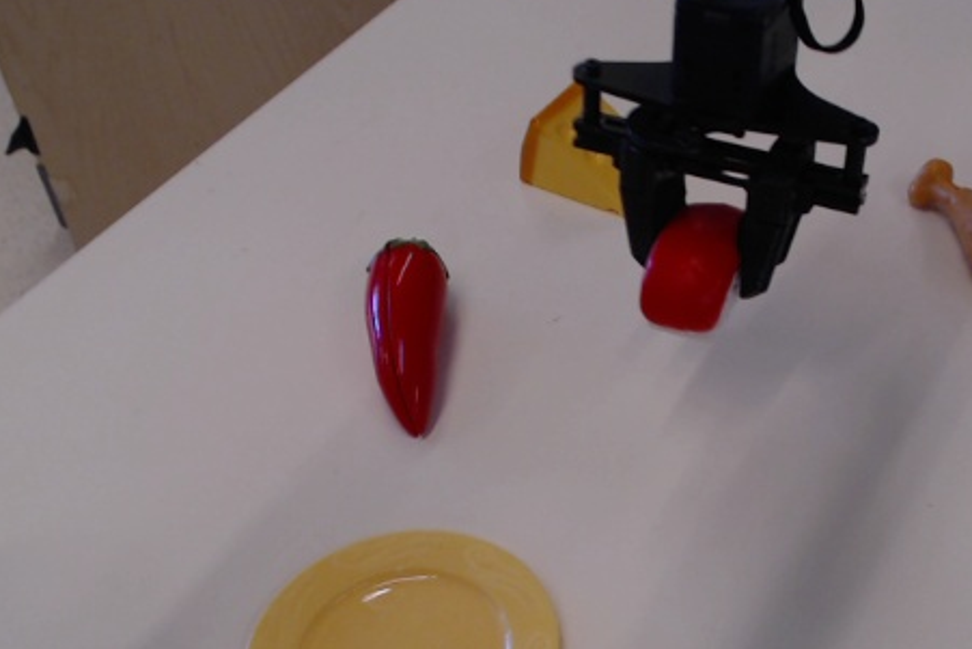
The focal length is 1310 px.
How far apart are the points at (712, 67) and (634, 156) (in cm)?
4.3
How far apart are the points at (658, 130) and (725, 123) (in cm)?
3.2
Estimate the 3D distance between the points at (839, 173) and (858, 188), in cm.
1.0
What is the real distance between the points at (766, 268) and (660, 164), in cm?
4.9
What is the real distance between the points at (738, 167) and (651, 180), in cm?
2.9
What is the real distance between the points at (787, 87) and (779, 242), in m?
0.050
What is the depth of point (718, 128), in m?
0.413
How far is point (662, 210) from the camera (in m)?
0.452
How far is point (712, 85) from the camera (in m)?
0.406
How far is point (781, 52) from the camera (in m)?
0.416
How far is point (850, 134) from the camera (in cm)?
40.8
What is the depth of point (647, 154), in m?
0.429
